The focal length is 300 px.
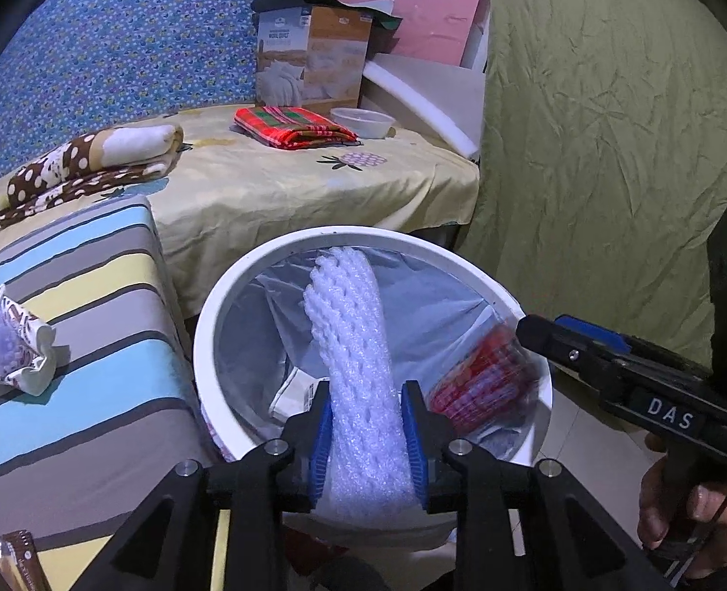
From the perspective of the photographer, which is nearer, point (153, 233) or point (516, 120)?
point (153, 233)

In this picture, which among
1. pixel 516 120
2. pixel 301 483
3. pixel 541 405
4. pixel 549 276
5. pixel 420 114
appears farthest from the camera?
pixel 420 114

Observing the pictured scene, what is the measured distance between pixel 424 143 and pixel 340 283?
1.01 m

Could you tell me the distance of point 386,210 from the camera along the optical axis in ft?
2.21

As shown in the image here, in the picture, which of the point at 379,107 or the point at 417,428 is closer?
the point at 417,428

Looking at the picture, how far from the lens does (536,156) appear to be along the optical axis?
2.270ft

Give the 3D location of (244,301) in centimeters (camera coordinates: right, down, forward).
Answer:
(-8.7, 0.3, 21.1)

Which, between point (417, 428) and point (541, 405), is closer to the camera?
point (417, 428)

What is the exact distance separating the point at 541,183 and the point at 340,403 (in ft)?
2.86

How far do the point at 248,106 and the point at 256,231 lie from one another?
101.1 cm

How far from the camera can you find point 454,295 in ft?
0.90

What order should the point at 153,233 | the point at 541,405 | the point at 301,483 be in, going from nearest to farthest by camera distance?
the point at 301,483
the point at 541,405
the point at 153,233

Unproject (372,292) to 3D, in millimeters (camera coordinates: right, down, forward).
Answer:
(4, -1, 128)

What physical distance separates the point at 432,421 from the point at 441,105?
3.614 ft

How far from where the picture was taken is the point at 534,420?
15.4 centimetres

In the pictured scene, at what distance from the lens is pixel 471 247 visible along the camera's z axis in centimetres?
94.0

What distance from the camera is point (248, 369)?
0.729 ft

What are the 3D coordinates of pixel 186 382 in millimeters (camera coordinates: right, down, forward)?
(-107, 50, 154)

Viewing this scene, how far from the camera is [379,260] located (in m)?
0.29

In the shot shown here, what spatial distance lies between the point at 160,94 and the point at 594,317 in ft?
5.81

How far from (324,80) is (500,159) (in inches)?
27.70

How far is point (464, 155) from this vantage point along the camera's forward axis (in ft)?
2.81

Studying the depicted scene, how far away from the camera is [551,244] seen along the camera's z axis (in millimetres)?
750
